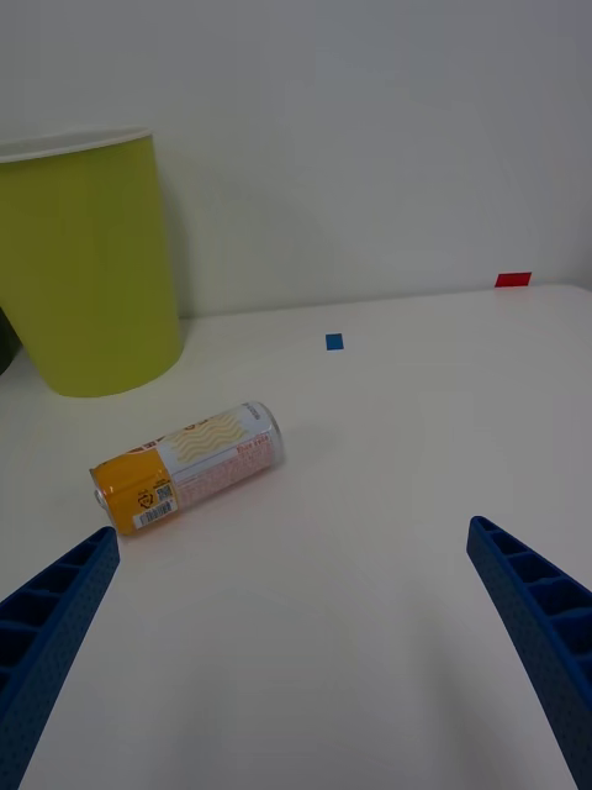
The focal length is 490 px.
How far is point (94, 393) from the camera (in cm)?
49.8
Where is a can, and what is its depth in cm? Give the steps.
Position in the image: (189, 465)
Edges: (103, 505), (276, 424)
Span in the image = √((276 - 103)² + (505 - 424)²) = 191 px
Real span ≈ 13.1 cm
Distance from the camera = focal length × real span / span in the image = 490 × 13.1 / 191 = 33.6 cm
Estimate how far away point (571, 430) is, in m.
0.393
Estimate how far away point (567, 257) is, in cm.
62.1
